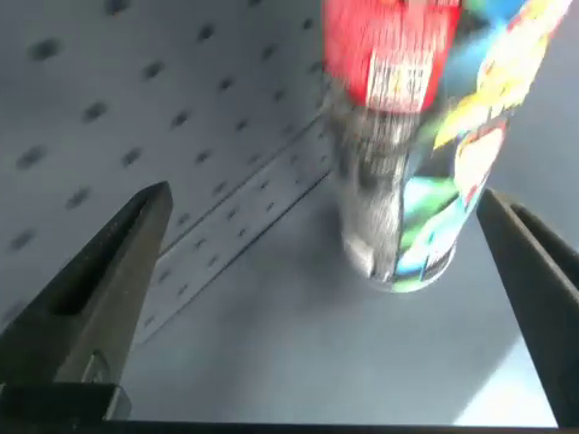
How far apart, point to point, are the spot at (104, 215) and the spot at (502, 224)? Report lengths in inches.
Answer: 5.6
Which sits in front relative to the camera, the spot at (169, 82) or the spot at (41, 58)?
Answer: spot at (41, 58)
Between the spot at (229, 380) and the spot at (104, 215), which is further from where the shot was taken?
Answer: spot at (229, 380)
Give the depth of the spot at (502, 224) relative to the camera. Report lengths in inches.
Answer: 4.4
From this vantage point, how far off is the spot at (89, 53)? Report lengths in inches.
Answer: 4.7
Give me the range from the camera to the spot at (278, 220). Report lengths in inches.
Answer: 10.2
